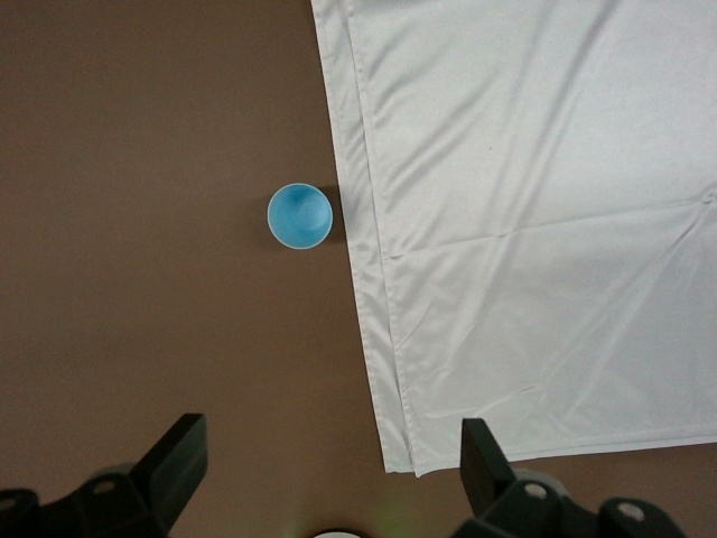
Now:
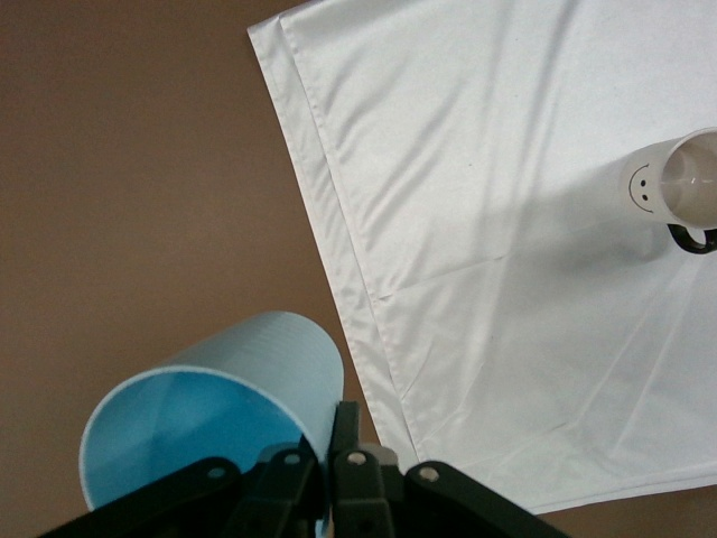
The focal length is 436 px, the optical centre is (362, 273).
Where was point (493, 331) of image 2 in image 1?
[486, 299]
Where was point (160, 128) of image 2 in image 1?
[206, 64]
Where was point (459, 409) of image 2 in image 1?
[445, 365]
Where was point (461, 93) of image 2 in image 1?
[493, 82]
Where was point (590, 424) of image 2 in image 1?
[553, 390]
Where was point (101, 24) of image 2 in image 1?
out of view
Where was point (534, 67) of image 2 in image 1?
[561, 70]
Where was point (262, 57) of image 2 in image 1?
[318, 14]
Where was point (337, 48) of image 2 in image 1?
[389, 19]
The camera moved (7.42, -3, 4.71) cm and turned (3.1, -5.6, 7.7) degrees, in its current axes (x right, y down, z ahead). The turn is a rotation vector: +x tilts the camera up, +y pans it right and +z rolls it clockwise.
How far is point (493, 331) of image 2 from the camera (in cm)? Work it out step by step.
Same point in image 1: (486, 299)
Lens distortion: small
Without the rotation = (486, 299) rotated by (-3.1, 5.6, -7.7) degrees = (538, 304)
Shift in x = 538 - 493 = 45 px
Pixels from centre = 538 - 362 = 176 px
Depth = (focal length × move right - pixels from centre × move ahead) / shift = (436 × 7.42 - 176 × 4.71) / 45 = (3235.12 - 828.96) / 45 = 2406.16 / 45 = 53.5 cm
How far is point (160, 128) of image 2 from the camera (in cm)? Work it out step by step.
Same point in image 1: (206, 64)
Lens distortion: small
Without the rotation = (206, 64) rotated by (-3.1, 5.6, -7.7) degrees = (232, 117)
Shift in x = 232 - 160 = 72 px
Pixels from centre = 232 - 362 = -130 px
Depth = (focal length × move right - pixels from centre × move ahead) / shift = (436 × 7.42 - (-130) × 4.71) / 72 = (3235.12 - (-612.3)) / 72 = 3847.42 / 72 = 53.4 cm
